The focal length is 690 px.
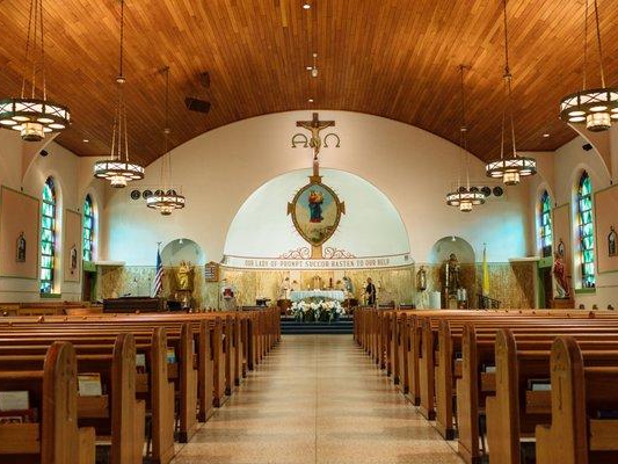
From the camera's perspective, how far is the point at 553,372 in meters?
2.84

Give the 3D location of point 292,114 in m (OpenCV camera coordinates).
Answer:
(-0.53, -3.82, 22.45)

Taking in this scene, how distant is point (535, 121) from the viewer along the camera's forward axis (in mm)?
17678

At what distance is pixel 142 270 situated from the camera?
22304mm

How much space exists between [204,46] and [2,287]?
694cm

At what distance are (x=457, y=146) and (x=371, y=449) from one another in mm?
18423

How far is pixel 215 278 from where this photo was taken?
22.0 m

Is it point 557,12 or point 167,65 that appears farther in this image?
point 167,65

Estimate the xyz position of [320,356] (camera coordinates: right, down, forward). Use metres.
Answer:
(0.21, 2.26, 12.53)

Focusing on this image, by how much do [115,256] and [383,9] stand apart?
42.2 feet

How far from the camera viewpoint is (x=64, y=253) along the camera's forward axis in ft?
63.1

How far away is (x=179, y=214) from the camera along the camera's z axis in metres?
22.4

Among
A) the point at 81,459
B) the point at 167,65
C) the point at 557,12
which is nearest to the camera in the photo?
the point at 81,459

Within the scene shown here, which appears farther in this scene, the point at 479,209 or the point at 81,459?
the point at 479,209

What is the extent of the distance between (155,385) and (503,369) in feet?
7.50

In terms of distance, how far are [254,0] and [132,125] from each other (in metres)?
6.93

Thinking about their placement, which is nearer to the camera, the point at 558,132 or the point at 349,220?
the point at 558,132

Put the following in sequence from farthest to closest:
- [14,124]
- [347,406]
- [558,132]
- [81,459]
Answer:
[558,132], [14,124], [347,406], [81,459]

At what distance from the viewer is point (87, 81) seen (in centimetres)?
1484

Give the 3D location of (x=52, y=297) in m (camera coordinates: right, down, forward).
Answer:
(-6.84, 1.75, 18.53)

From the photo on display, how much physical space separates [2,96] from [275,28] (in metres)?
5.90

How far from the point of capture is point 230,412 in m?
6.79

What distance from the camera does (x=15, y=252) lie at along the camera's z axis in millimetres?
16079
